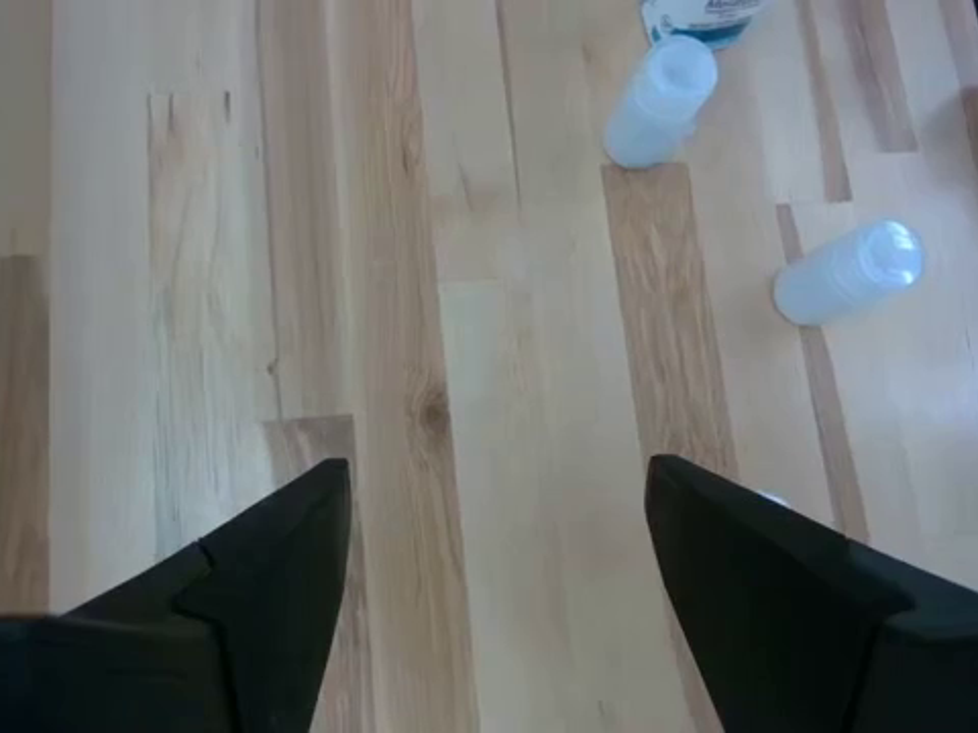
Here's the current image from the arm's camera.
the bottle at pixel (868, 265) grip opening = 3.1 cm
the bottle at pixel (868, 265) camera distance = 27.1 cm
